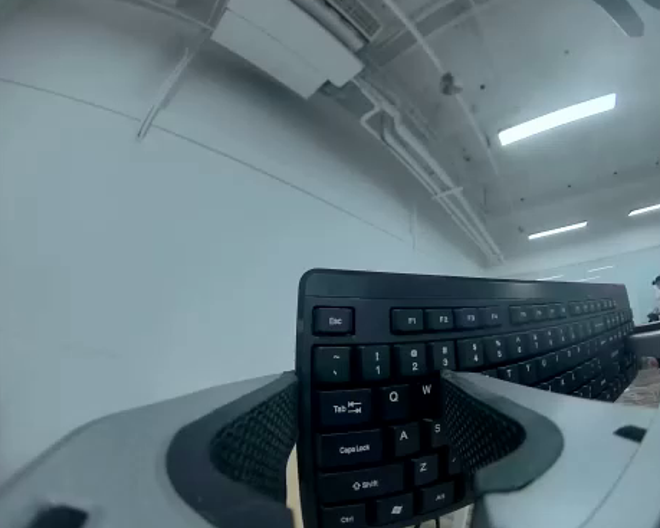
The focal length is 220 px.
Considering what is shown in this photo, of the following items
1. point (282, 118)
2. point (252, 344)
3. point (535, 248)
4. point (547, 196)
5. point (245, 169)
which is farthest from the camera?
point (535, 248)

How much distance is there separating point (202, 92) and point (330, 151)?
1094 millimetres

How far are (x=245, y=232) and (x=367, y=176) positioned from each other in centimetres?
140.4

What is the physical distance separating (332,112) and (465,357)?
2.418 metres

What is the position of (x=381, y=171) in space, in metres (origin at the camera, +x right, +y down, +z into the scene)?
(0.564, -1.047, 2.291)

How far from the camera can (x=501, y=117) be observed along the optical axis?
6.132ft

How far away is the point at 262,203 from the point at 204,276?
56.2 cm

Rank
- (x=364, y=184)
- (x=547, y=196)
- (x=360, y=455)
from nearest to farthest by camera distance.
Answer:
(x=360, y=455)
(x=364, y=184)
(x=547, y=196)

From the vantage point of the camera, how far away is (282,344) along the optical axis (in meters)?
1.245

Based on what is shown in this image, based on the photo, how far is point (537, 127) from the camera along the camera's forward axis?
46.59 inches

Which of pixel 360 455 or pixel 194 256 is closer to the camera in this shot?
pixel 360 455

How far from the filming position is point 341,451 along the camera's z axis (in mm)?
90

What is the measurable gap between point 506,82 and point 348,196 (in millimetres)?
2175

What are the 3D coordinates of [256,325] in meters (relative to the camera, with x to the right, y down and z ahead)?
(-0.411, 0.340, 1.174)

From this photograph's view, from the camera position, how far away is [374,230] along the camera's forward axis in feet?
6.559

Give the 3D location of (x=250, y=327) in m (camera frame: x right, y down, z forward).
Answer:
(-0.438, 0.343, 1.155)

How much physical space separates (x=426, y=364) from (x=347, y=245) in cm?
164.8

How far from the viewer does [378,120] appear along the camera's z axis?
1.694m

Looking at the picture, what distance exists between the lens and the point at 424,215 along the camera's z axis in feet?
9.219

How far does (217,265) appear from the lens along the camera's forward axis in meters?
1.108

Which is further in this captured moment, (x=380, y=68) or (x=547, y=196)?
(x=547, y=196)

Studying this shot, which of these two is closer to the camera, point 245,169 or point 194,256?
point 194,256

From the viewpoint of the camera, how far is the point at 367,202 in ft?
6.594
